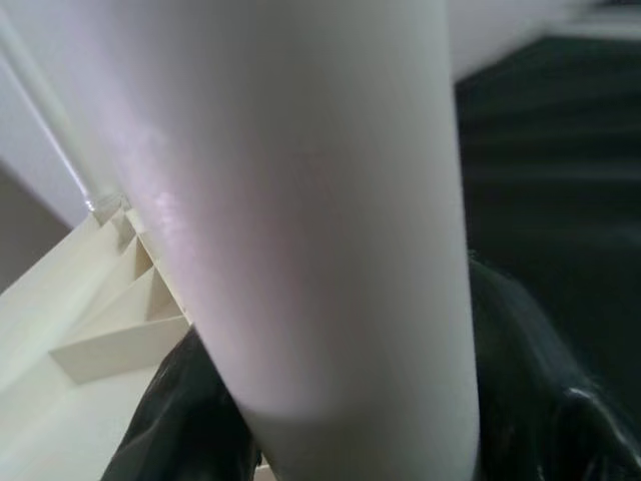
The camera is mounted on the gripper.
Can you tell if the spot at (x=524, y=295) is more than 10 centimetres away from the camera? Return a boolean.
False
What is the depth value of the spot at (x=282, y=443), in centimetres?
6.0
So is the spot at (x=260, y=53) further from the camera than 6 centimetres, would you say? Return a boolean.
False
